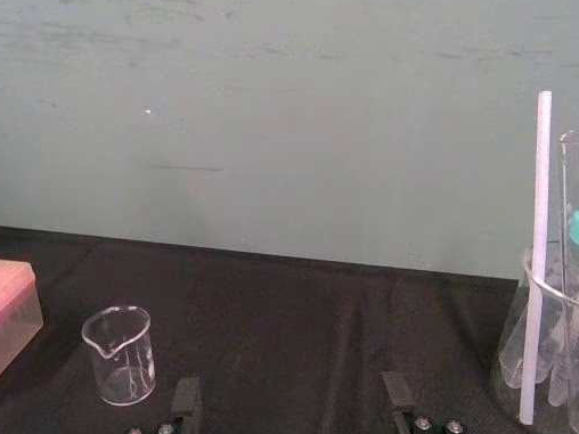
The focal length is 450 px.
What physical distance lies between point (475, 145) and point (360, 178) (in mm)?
161

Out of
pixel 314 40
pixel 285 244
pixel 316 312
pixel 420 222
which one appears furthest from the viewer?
pixel 285 244

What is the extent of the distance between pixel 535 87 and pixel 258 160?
381mm

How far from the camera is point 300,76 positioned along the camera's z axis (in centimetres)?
62.4

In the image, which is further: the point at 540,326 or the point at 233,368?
the point at 233,368

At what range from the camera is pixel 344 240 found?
2.370ft

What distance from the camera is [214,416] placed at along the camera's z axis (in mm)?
264

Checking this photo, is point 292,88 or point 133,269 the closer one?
point 133,269

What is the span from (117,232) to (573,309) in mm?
700

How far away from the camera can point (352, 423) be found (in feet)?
0.87

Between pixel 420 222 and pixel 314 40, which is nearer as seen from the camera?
pixel 314 40

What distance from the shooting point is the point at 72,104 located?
2.227 feet

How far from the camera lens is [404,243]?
710 mm

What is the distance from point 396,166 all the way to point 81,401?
0.52m

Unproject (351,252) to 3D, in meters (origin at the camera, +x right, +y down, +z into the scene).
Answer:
(0.099, 0.057, 0.730)

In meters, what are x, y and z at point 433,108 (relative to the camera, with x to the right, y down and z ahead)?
(0.193, -0.145, 0.619)

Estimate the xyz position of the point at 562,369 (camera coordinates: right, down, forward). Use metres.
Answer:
(0.153, 0.086, 0.256)

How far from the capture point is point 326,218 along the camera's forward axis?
27.95 inches

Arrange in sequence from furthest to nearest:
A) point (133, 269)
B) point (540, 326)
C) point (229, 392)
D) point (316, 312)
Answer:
1. point (133, 269)
2. point (316, 312)
3. point (229, 392)
4. point (540, 326)

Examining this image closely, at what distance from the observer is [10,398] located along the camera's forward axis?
0.27 metres

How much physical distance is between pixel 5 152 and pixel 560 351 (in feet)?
2.66

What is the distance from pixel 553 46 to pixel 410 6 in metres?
0.18

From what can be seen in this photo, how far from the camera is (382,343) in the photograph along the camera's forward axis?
0.33 metres
